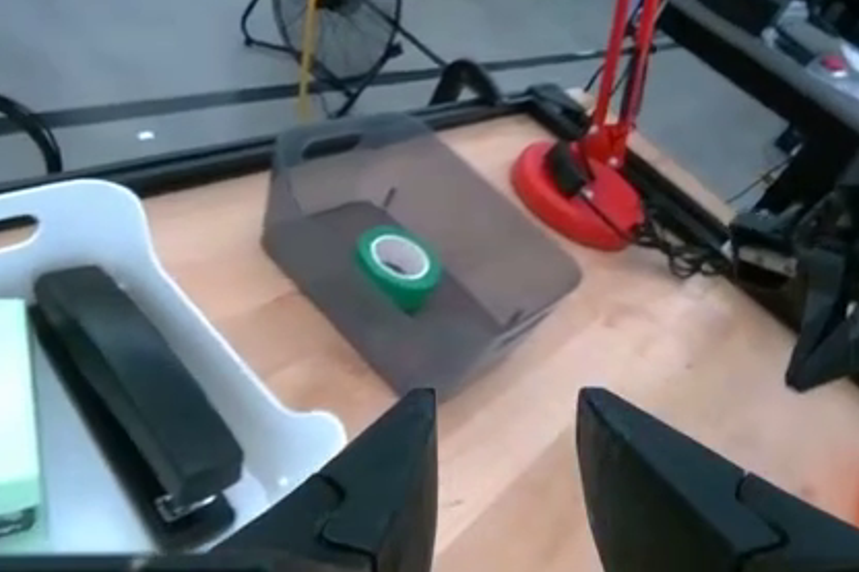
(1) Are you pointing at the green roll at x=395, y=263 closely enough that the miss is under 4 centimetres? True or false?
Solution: false
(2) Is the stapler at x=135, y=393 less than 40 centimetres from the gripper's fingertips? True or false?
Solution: true
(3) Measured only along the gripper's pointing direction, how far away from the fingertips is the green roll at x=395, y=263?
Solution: 0.355 metres from the fingertips.
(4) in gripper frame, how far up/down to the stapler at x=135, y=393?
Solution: The gripper's vertical error to the stapler at x=135, y=393, expressed in its own frame, is 0.084 metres down.
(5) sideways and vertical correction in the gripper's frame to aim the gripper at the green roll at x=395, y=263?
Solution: It's 0.045 metres left and 0.086 metres down in the gripper's frame.
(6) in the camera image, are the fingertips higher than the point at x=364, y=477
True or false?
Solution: True.
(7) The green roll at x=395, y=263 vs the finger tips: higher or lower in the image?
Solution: The green roll at x=395, y=263 is higher in the image.
